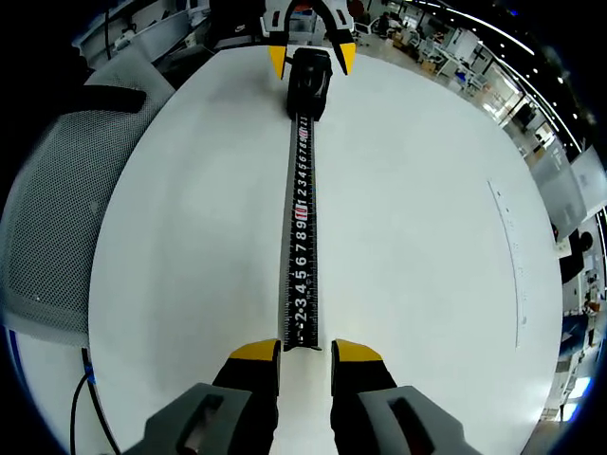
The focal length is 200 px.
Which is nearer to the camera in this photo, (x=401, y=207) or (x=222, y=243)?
(x=222, y=243)

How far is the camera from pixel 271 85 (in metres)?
0.24

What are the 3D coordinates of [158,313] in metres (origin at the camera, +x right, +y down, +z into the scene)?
(-0.130, 0.064, 0.132)

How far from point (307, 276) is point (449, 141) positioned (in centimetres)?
32.8

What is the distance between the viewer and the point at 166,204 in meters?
0.16

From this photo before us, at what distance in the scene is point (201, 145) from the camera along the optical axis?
0.19 metres

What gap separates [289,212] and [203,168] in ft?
0.35

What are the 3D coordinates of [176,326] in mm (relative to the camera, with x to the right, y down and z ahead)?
(-109, 73, 132)

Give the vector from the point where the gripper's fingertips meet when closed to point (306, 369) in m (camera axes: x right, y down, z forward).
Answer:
(-0.004, 0.040, 0.010)

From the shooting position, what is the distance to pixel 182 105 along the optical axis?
21.2 centimetres

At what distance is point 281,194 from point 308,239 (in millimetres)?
52

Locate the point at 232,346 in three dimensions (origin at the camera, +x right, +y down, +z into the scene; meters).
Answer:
(-0.058, 0.083, 0.134)

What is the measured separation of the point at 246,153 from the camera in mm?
189

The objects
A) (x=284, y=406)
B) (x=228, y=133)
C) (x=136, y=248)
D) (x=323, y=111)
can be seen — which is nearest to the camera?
(x=284, y=406)

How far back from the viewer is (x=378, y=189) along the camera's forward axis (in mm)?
193

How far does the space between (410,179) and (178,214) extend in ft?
0.82

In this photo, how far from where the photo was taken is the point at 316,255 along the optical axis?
0.512ft

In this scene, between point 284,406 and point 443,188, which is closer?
point 284,406

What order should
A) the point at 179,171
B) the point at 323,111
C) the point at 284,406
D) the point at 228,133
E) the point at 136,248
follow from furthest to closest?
1. the point at 323,111
2. the point at 228,133
3. the point at 179,171
4. the point at 136,248
5. the point at 284,406

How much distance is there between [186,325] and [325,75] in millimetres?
288

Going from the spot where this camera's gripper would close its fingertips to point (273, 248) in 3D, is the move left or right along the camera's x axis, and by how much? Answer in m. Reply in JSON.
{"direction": "left", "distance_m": 0.031}

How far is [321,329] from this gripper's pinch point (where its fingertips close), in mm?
24

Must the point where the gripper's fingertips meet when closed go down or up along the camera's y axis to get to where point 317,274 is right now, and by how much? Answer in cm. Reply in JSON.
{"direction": "up", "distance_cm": 3.6}

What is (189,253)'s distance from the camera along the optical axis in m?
0.15

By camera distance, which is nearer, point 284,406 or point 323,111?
point 284,406

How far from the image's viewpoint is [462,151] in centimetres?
24.9

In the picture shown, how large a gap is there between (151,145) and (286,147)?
0.19 meters
